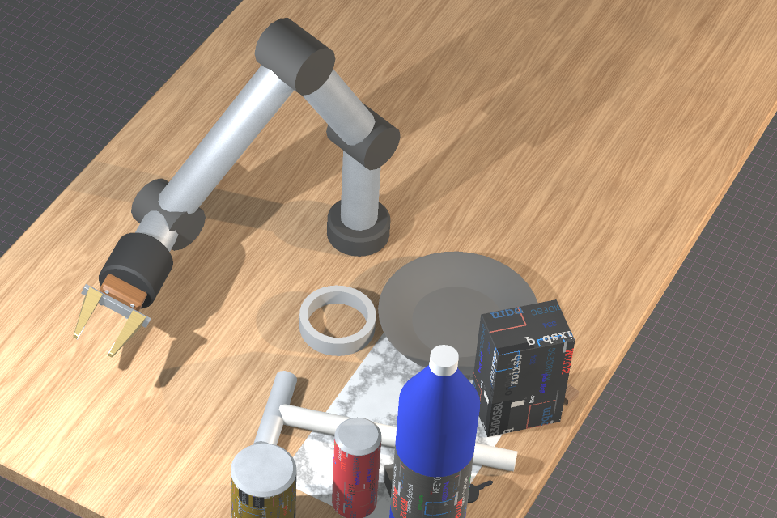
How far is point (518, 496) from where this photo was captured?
2.38 m

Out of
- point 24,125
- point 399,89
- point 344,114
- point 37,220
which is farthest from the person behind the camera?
point 24,125

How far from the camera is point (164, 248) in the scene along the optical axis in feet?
7.96

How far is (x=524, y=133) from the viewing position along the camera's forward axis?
2.79 m

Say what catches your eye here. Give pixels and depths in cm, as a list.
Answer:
- plate (447, 303): 257.3 cm
- box (522, 367): 235.3 cm

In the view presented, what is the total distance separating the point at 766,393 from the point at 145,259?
149.9 centimetres

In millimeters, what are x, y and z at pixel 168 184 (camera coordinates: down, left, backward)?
(-91, 268, -2462)

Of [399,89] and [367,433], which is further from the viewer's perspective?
[399,89]

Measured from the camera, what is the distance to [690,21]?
2967 millimetres

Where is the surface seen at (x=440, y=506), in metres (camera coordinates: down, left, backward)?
(0.276, -0.058, -2.250)

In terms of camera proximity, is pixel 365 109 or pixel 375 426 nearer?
pixel 375 426

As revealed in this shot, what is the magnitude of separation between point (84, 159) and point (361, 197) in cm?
139.1

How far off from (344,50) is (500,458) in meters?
0.76

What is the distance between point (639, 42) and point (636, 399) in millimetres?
811

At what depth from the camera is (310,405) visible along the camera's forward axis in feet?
8.07

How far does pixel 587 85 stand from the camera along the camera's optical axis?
2864 mm

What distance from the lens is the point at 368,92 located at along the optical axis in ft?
9.30

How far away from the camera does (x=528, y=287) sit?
2.57m
